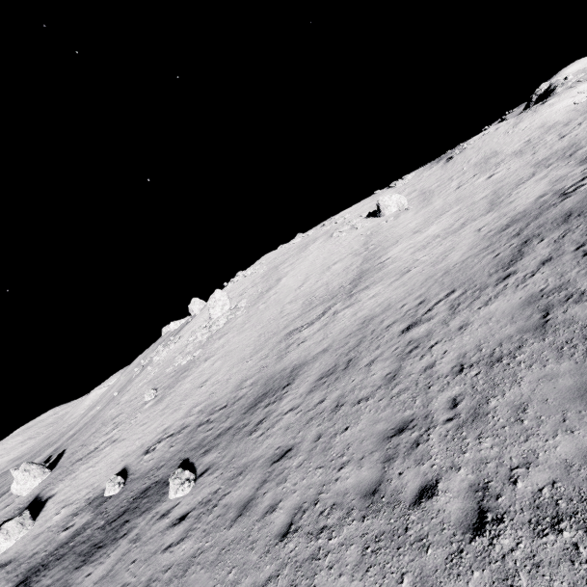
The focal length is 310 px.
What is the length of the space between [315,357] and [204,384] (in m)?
11.4

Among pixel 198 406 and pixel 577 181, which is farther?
pixel 198 406

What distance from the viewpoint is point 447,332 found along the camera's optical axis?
10.4 meters

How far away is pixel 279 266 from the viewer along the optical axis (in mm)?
41814

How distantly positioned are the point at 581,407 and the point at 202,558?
8980 mm

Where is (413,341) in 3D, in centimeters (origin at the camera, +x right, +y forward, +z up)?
(435, 1124, -175)

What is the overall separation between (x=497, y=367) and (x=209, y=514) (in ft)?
29.8

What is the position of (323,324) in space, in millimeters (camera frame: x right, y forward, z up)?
(1877, 19552, -1956)

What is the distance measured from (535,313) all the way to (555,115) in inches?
1455

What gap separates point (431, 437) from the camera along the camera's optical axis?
6.89 meters

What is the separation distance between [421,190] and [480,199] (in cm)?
1493

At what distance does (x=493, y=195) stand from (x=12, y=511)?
145 feet

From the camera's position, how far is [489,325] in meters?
9.36

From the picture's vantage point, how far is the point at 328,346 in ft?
52.6

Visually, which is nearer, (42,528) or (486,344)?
(486,344)

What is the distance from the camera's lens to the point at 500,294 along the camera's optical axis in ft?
34.6

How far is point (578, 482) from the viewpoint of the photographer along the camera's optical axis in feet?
14.9

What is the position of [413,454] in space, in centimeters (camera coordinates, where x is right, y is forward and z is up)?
(259, 677, -349)

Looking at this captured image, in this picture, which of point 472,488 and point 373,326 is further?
point 373,326

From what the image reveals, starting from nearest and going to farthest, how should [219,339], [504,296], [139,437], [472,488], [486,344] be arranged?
[472,488] → [486,344] → [504,296] → [139,437] → [219,339]

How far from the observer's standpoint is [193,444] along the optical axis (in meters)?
15.2

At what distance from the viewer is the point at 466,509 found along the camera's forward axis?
5.11m

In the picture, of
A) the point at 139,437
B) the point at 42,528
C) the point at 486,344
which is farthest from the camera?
the point at 139,437
